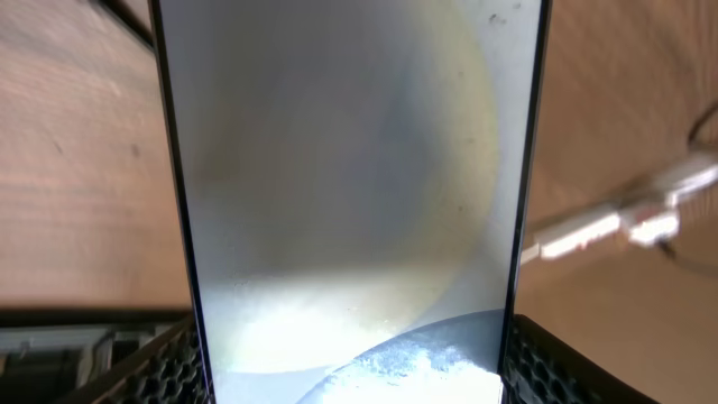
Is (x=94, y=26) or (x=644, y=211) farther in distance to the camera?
(x=644, y=211)

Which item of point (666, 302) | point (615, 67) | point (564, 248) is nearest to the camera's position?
point (615, 67)

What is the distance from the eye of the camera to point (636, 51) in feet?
0.721

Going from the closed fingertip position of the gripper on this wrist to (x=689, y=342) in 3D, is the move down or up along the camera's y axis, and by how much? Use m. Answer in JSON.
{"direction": "down", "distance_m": 0.221}

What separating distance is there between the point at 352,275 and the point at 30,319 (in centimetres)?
40.1

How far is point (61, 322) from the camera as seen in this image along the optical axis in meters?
0.356

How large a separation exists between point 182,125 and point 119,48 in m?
0.118

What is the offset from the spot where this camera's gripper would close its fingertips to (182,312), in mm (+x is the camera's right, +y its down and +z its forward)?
(-203, 92, 322)

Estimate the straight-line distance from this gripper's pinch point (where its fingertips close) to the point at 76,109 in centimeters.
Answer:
16.4

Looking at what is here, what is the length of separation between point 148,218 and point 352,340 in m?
0.223

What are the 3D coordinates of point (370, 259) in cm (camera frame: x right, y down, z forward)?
(0.2, 1.1, 7.2)

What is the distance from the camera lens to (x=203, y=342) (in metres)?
0.077

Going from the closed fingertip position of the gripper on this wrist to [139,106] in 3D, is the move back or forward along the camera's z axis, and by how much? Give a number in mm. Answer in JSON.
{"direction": "forward", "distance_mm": 75}

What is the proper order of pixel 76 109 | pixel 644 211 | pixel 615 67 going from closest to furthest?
pixel 76 109, pixel 615 67, pixel 644 211

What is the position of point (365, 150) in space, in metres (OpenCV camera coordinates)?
(0.001, -0.009, 0.065)

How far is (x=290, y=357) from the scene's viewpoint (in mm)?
78

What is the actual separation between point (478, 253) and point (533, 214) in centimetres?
39.0

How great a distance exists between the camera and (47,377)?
1.240 ft

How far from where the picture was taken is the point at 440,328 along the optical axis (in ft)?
0.258

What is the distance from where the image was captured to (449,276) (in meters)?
0.075

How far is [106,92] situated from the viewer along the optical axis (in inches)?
6.30

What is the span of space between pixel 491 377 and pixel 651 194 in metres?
0.443

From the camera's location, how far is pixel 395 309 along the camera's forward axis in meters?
0.076

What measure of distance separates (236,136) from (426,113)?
1.30 inches

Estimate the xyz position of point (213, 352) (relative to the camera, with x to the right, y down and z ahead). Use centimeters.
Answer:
(-3.1, 3.2, 7.8)

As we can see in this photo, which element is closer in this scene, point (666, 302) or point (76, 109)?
point (76, 109)

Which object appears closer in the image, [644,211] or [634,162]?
[634,162]
